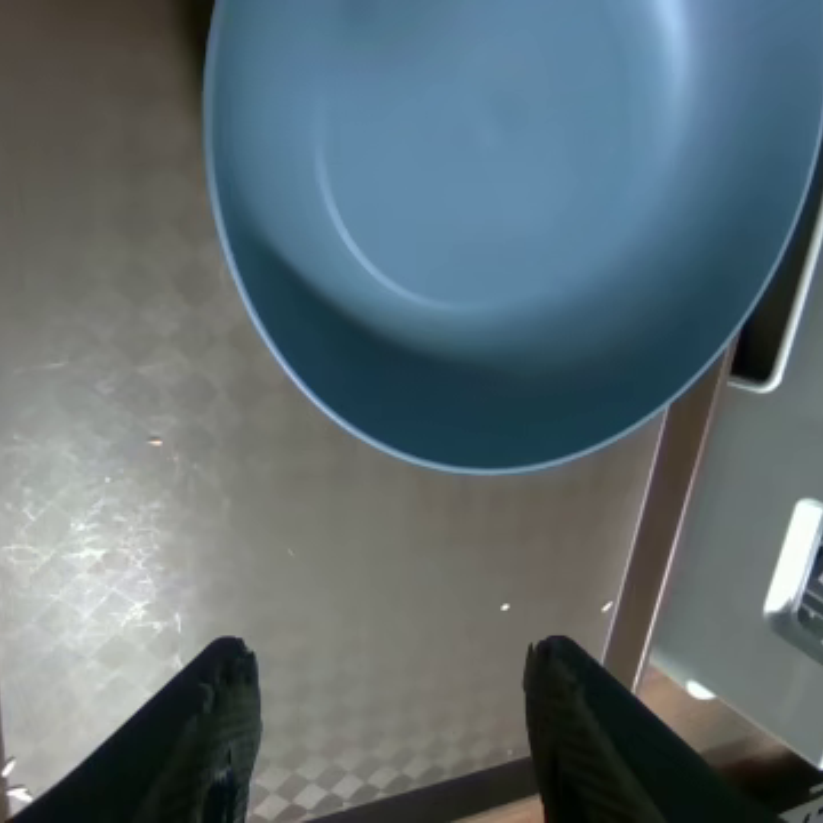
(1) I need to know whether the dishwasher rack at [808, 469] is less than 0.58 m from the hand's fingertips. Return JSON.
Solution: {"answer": true}
